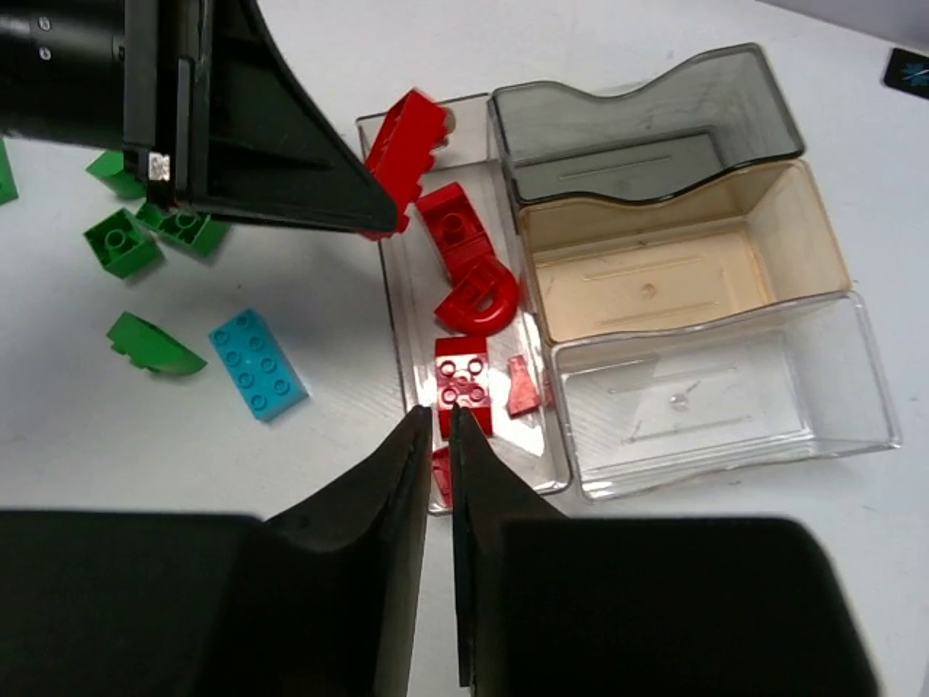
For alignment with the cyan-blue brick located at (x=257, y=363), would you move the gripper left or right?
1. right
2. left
2. left
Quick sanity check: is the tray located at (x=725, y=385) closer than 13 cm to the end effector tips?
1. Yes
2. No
2. No
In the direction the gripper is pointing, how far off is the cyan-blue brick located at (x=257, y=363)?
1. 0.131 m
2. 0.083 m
1. 0.131 m
